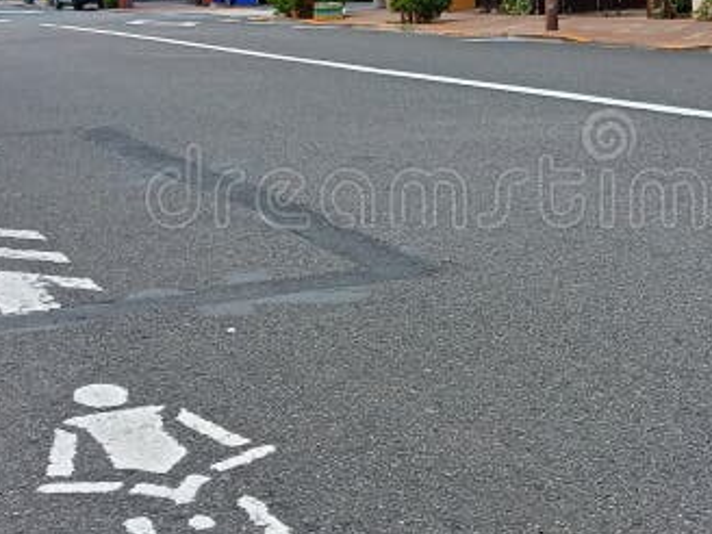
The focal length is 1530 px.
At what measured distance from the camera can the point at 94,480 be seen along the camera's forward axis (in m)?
4.05

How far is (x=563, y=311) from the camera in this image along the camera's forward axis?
5590 mm

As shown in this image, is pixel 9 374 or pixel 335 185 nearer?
pixel 9 374

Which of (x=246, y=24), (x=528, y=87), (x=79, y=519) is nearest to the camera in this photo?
(x=79, y=519)

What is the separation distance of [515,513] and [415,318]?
2.02 metres

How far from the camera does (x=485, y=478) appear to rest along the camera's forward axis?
389cm

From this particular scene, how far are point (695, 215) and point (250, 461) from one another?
12.4ft

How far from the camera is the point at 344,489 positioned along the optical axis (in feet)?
12.7

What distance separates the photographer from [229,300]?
602cm

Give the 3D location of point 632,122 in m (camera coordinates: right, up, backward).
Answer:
(2.05, 1.07, -11.22)

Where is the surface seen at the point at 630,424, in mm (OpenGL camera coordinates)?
(760, -436, -4238)

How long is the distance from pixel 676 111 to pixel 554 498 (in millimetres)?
8555

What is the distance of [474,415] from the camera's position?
4.41 metres

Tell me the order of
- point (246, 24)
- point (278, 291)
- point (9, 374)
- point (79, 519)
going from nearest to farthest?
point (79, 519), point (9, 374), point (278, 291), point (246, 24)

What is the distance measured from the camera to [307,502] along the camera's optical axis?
12.5 ft

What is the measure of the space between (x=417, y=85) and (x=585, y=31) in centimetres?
1095

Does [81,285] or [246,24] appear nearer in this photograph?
[81,285]

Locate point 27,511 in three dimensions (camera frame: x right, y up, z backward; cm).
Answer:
(-80, -59, -386)

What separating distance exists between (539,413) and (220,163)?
5.68 metres

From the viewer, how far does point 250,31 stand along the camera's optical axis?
29.2m

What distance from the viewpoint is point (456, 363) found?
4.97 m

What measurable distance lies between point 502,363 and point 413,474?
3.45 feet
